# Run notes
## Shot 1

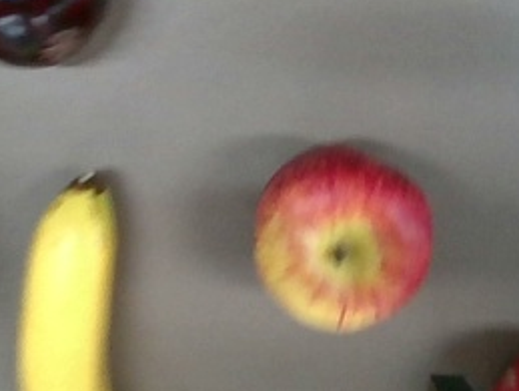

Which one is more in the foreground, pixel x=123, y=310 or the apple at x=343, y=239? apple at x=343, y=239
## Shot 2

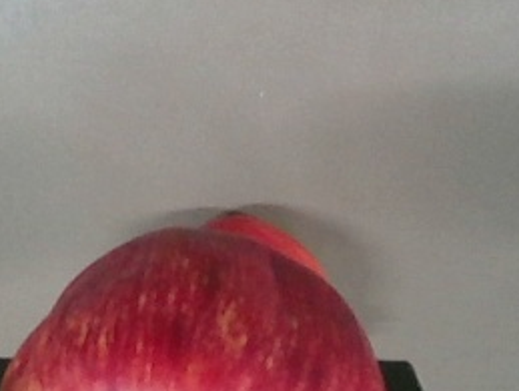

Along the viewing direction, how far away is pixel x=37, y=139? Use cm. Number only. 36.3
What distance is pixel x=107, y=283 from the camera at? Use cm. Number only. 13.0
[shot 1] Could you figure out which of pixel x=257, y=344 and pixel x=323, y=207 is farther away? pixel x=257, y=344
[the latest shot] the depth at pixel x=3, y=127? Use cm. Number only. 36.1
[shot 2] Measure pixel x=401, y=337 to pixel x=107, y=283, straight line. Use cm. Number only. 28.1
